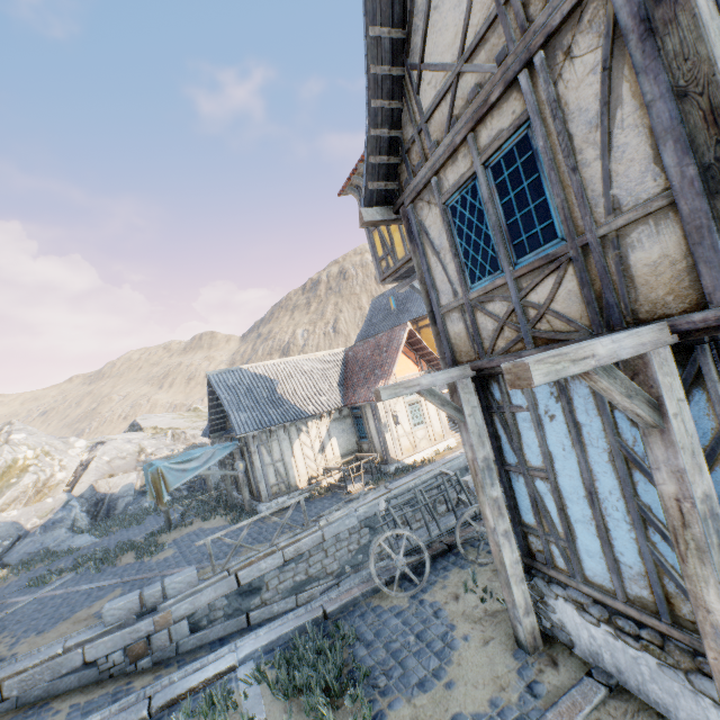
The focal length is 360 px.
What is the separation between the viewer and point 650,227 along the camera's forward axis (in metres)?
2.91

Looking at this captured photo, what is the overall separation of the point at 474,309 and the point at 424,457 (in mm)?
13034

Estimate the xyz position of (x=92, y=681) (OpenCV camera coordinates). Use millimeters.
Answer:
(-6024, 7242, 8117)

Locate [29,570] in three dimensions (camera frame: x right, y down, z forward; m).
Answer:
(-13.91, 8.89, 15.16)

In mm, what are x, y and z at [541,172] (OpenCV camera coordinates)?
(1857, -1915, 3680)

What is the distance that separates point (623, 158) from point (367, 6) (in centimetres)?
417

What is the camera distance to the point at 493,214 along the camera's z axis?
4.32 m

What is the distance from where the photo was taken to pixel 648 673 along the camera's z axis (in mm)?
3926

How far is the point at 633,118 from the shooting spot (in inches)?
112

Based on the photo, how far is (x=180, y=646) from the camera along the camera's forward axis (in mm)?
8891

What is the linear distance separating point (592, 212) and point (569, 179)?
387 mm

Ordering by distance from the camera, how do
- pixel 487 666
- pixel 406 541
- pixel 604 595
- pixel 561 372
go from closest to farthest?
pixel 561 372
pixel 604 595
pixel 487 666
pixel 406 541

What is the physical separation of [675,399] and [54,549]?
22991 mm

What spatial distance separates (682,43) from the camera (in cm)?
251

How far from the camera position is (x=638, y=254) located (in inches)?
119

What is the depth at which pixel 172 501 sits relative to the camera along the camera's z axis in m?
21.0

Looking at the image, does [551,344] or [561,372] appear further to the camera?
[551,344]

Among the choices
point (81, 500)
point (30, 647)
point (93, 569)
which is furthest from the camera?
point (81, 500)

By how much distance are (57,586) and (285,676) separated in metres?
12.0

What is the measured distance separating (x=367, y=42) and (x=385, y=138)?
1.20 meters

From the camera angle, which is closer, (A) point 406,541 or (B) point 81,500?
(A) point 406,541

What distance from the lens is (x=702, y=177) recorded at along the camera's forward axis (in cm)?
256

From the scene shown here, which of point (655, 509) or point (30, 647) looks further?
point (30, 647)
